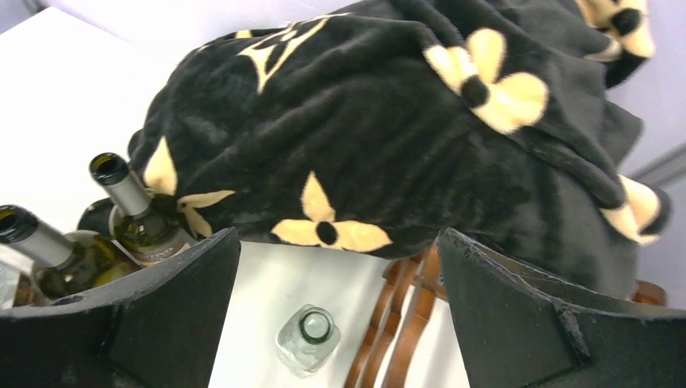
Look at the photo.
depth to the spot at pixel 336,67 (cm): 31
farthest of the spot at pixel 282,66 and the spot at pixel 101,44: spot at pixel 101,44
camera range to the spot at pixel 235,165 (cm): 38
